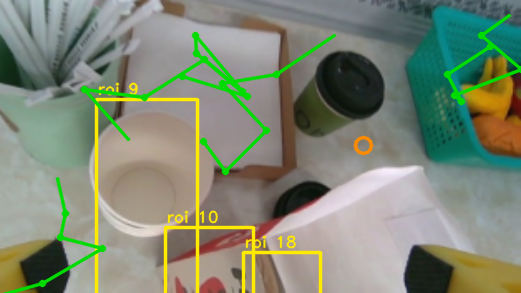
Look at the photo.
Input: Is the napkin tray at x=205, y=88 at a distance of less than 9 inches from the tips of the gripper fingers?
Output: no
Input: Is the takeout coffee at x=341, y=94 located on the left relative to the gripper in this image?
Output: no
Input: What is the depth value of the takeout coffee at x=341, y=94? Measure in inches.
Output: 15.1 inches
